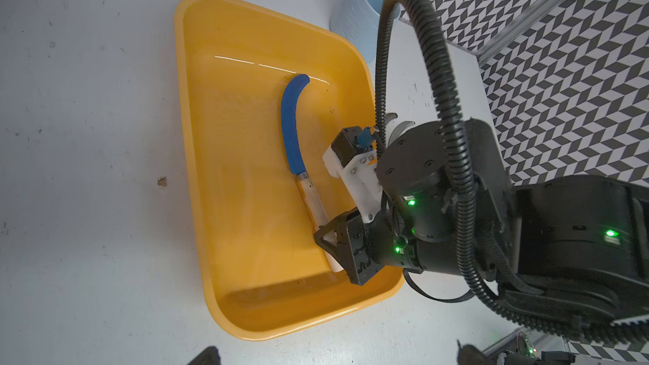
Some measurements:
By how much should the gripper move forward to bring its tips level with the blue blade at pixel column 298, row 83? 13.5 inches
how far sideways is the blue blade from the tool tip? left 1.3 inches
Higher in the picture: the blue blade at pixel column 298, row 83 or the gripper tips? the blue blade at pixel column 298, row 83
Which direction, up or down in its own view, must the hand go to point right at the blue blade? up
